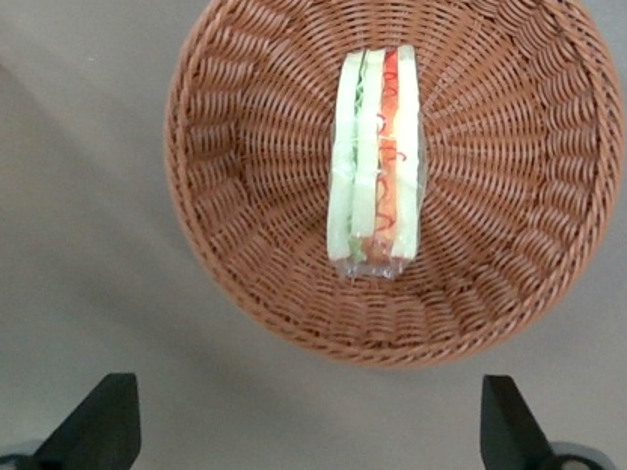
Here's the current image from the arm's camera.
fingertip offset to the basket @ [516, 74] (m; positive means right and up and forward): [0.120, 0.094, 0.247]
